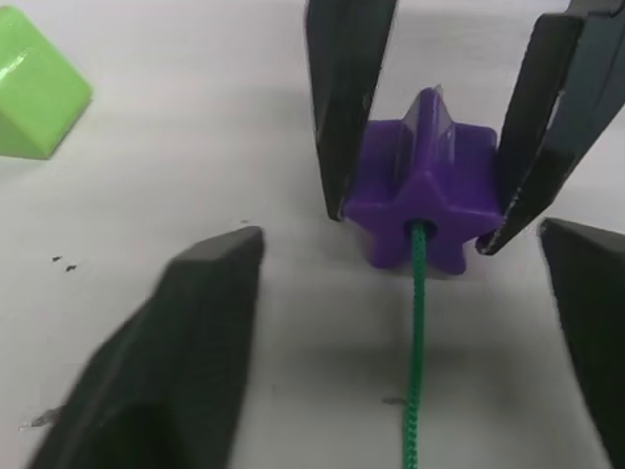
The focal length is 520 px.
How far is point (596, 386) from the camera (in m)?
0.075
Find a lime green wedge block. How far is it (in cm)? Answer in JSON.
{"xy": [5, 87], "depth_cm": 13.0}
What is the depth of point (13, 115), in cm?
13.0
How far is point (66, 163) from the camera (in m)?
0.139
